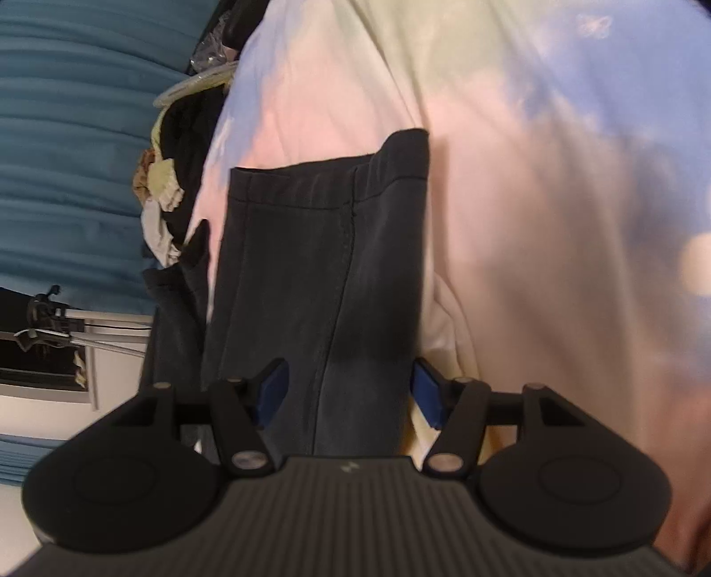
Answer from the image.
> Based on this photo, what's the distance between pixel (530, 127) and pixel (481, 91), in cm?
3.4cm or so.
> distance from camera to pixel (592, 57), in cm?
8.2cm.
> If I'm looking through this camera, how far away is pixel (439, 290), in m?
I'd estimate 0.151m.
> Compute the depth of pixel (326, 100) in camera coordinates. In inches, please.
Somewhere near 8.8in.
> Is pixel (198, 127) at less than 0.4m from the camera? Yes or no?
No
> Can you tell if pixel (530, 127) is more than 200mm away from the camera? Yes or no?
No
